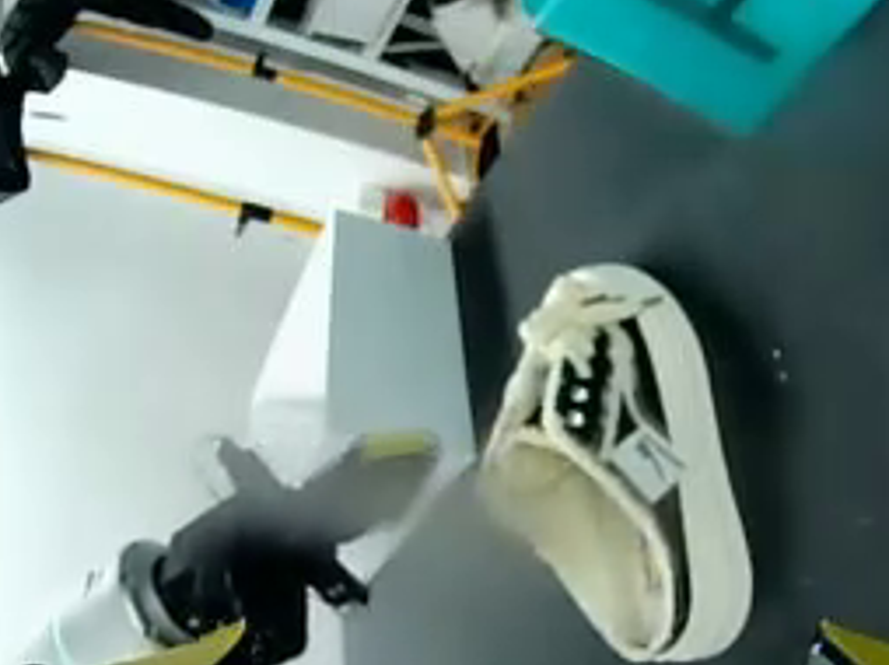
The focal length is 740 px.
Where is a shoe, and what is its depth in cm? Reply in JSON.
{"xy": [600, 463], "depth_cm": 35.4}
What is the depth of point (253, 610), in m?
0.362
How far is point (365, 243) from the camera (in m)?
0.750
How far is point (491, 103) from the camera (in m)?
2.441
